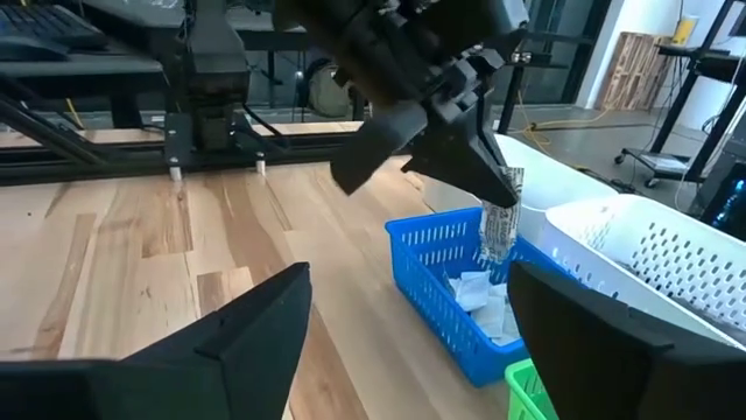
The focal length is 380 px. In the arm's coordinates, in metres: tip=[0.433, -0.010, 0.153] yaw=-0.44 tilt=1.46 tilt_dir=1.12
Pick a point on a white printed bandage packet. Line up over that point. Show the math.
White printed bandage packet: at (498, 226)
Where the gripper would land: below the picture
Gap right in the picture ≈ 0.075 m
Gap up in the picture ≈ 0.139 m
Picture right, in the arm's axes = (cos(yaw), sin(yaw)) = (cos(-0.44), sin(-0.44)) = (0.905, -0.426)
Picture up, in the arm's axes = (-sin(yaw), cos(yaw)) = (0.426, 0.905)
Move = gap right · picture right + gap up · picture up = 0.075 · (0.905, -0.426) + 0.139 · (0.426, 0.905) = (0.127, 0.094) m
Target = tip + move = (0.433, -0.010) + (0.127, 0.094) = (0.560, 0.084) m
Length of the move = √(0.127² + 0.094²) = 0.158 m
Already lined up (within 0.02 m)? 0.158 ≥ 0.02, so no
